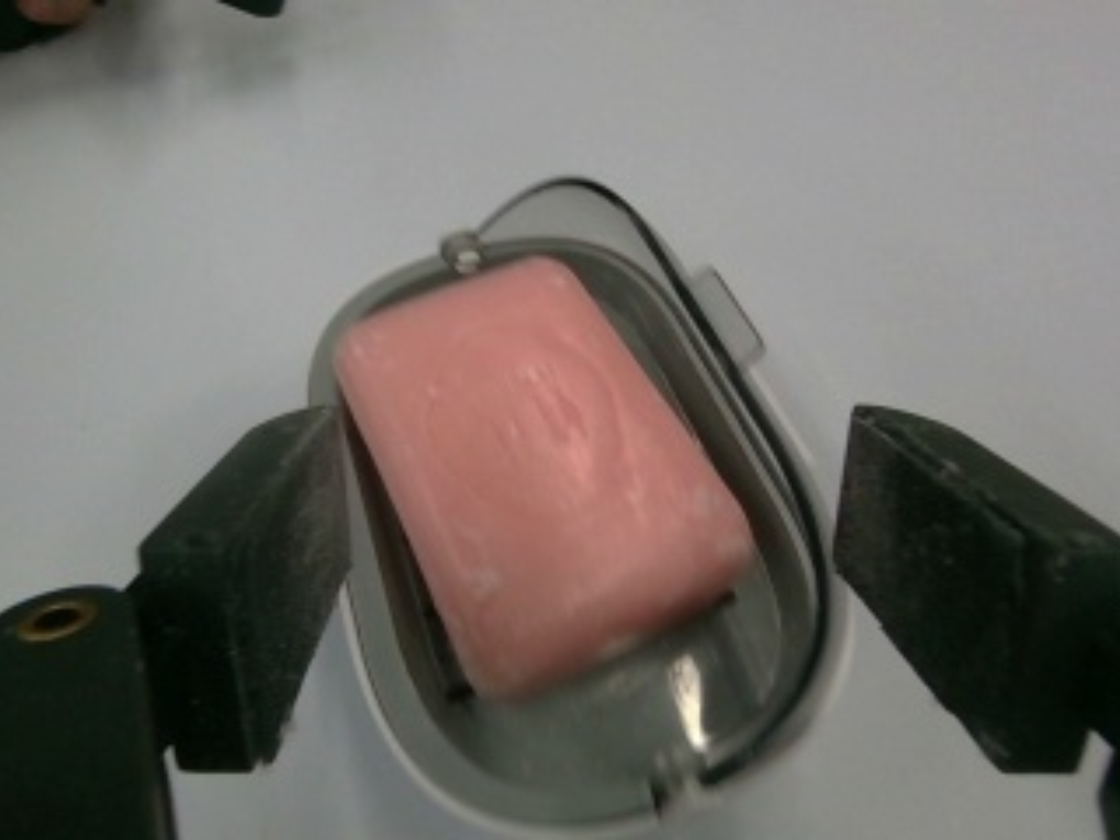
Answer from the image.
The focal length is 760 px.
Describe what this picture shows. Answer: A pink bar of soap sits in an oval container on a pale surface, with dark gripper jaws on either side.
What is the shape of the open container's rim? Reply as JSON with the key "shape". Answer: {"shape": "oval"}
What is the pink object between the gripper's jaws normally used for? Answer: It is used for washing hands or the body.
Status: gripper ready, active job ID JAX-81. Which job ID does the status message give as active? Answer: JAX-81
For my lab report, what is the width of the pink soap @ (547, 463)? Answer: 5.2 centimetres
